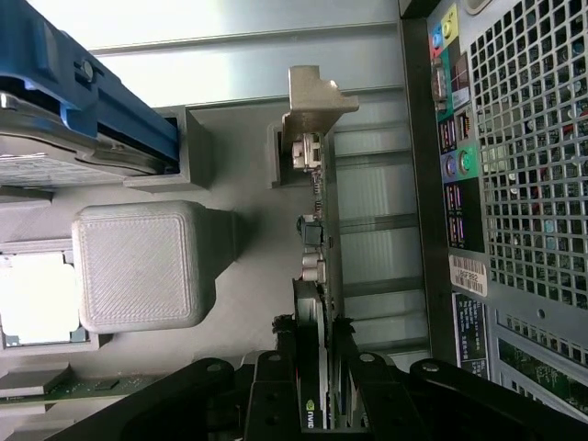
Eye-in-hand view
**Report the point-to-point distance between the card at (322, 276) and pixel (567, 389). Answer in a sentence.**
Taking depth into account, the card at (322, 276) and pixel (567, 389) are 11.3 centimetres apart.

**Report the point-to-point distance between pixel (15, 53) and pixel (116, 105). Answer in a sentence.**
Taking depth into account, pixel (15, 53) and pixel (116, 105) are 4.5 centimetres apart.

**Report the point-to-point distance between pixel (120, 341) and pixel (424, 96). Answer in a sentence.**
Taking depth into account, pixel (120, 341) and pixel (424, 96) are 23.2 centimetres apart.

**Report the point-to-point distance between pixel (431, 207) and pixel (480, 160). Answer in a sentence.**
Taking depth into account, pixel (431, 207) and pixel (480, 160) are 4.6 centimetres apart.

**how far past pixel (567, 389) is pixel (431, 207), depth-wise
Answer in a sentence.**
The depth of pixel (431, 207) minus the depth of pixel (567, 389) comes out to 6.0 centimetres.

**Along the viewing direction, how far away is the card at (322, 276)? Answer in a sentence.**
Judging by eye, the card at (322, 276) is 15.1 centimetres from the camera.

